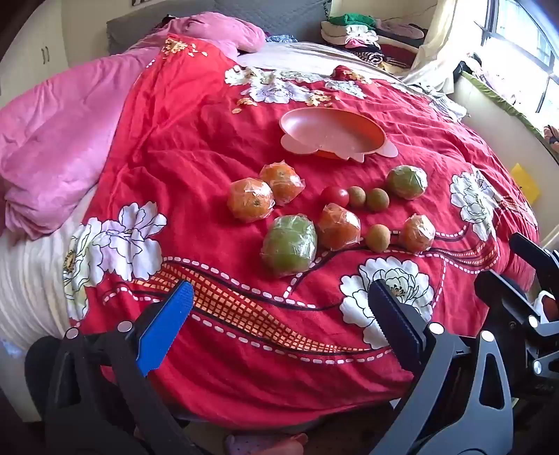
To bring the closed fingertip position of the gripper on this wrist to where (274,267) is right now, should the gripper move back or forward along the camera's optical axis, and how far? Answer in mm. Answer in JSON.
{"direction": "forward", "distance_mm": 32}

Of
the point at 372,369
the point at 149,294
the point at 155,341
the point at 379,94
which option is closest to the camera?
the point at 155,341

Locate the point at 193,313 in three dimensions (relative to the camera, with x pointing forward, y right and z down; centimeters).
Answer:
(14.8, -6.7, 6.9)

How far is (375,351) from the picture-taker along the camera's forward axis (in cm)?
14.1

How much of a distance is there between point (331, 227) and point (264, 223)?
2.42 inches

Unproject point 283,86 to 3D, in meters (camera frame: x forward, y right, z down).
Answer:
(0.413, 0.010, -0.306)

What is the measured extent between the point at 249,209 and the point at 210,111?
25.1cm

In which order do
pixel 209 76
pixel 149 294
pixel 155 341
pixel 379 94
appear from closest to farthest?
pixel 155 341 → pixel 149 294 → pixel 209 76 → pixel 379 94

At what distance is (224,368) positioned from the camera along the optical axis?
0.443 ft

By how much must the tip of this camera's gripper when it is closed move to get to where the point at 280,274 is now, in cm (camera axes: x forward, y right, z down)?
(3.4, 0.1, 0.4)

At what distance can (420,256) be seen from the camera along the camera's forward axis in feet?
0.609

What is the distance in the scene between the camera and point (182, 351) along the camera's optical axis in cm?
13.6

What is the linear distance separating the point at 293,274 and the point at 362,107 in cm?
37.1

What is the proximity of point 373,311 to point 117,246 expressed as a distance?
219 mm

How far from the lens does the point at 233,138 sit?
0.275 m

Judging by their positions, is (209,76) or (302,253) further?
(209,76)

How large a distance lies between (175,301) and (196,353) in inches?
3.19

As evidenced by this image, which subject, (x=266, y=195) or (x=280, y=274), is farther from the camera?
(x=266, y=195)

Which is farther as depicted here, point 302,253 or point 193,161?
point 193,161

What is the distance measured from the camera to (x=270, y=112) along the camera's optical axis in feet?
1.063

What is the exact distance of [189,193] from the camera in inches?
8.01

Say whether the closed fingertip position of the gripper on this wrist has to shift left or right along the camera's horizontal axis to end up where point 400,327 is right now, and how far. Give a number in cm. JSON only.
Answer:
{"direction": "right", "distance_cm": 5.1}

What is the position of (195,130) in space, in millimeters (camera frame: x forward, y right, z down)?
(297, -132, -147)

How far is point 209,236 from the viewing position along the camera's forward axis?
182 millimetres

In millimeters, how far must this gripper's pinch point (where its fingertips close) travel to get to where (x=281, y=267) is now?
30

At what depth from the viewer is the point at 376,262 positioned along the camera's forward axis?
0.181 metres

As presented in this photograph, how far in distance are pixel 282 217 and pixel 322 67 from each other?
31.59 inches
